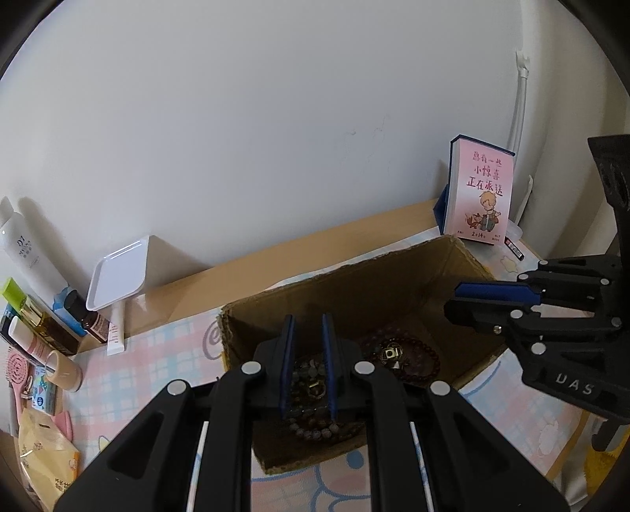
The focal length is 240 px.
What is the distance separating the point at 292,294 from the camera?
0.470ft

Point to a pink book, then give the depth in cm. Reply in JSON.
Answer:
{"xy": [482, 193], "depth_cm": 27.5}

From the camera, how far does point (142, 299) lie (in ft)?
0.921

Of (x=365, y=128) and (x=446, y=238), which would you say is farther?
(x=365, y=128)

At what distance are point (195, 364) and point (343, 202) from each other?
29.7 centimetres

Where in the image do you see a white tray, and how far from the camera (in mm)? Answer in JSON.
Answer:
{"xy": [117, 277], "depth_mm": 212}

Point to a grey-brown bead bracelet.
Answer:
(319,427)

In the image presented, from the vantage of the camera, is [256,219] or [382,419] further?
[256,219]

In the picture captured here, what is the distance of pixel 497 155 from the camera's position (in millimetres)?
251

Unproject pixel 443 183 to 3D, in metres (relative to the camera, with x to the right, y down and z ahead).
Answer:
(0.265, -0.164, 0.419)

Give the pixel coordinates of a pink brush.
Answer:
(17, 364)

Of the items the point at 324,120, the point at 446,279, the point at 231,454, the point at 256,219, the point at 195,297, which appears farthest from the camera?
the point at 256,219

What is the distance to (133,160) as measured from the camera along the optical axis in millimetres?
194

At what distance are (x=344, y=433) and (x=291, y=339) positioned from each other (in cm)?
12.1

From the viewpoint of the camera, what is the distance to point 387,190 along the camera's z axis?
14.80 inches

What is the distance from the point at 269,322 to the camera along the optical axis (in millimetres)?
152

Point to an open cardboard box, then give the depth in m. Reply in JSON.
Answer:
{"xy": [449, 271], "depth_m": 0.179}

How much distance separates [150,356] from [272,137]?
0.961 feet

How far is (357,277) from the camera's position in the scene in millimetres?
156

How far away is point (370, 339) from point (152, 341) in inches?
9.83

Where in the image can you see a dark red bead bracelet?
[421,356]

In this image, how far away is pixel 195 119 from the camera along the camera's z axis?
0.201 meters

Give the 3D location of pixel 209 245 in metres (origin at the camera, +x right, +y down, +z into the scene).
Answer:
(-0.141, -0.025, 0.311)
